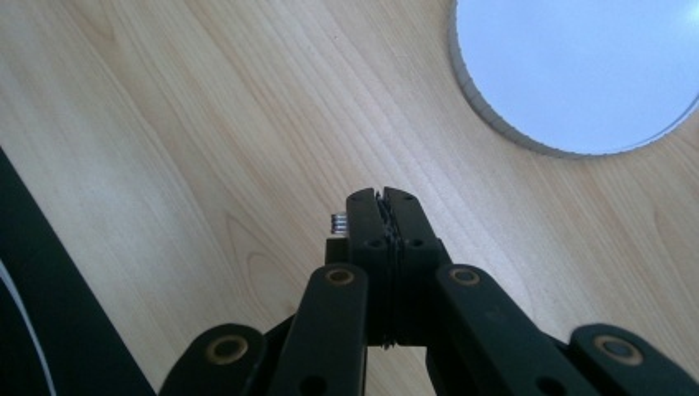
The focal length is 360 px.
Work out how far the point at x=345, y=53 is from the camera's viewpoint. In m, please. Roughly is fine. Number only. 0.24
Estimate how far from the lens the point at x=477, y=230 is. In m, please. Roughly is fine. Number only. 0.23
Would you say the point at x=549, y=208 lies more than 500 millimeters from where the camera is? No.
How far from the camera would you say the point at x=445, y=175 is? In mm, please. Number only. 234
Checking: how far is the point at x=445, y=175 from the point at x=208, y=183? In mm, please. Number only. 155
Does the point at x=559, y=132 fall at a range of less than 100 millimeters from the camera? No.
